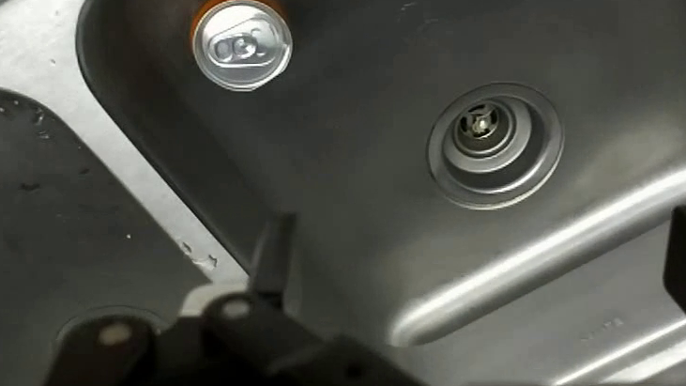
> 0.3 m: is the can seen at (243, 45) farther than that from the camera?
yes
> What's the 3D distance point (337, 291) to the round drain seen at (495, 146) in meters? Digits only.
0.180
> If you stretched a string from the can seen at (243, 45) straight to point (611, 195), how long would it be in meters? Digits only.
0.365
